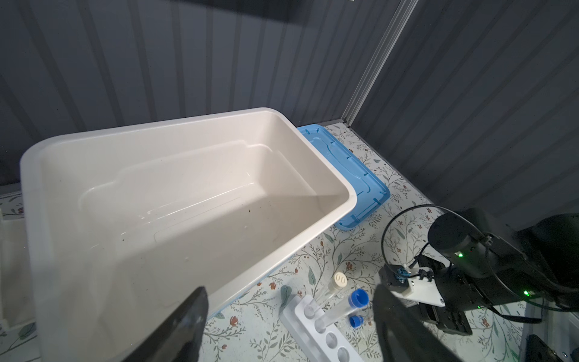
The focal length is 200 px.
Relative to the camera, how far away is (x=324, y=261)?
412 mm

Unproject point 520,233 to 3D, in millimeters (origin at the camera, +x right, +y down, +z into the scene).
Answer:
(294, 63, 257)

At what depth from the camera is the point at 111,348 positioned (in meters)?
0.175

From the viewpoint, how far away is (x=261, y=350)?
0.293 metres

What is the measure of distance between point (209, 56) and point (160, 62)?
0.294 ft

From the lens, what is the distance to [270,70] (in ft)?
1.675

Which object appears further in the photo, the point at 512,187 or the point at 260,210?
the point at 512,187

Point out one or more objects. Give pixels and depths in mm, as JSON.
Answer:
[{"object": "standing test tube", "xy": [344, 308], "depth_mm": 231}, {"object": "cream-capped tube", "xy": [340, 281], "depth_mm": 220}, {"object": "rack", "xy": [313, 329], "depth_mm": 286}, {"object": "white bin", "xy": [188, 131], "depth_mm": 301}]

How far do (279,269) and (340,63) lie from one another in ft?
1.954

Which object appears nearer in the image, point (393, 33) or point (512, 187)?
point (512, 187)

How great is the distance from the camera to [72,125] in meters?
0.349

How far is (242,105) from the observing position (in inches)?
20.93

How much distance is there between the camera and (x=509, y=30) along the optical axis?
1.592ft

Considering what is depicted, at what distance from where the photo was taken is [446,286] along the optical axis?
0.299 meters

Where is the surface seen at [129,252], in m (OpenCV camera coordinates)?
(-0.253, 0.105, 0.319)

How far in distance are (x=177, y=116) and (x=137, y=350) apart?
0.473 m

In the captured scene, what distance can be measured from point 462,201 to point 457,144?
0.569 feet

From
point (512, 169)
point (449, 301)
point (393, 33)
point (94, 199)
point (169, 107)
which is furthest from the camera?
point (393, 33)
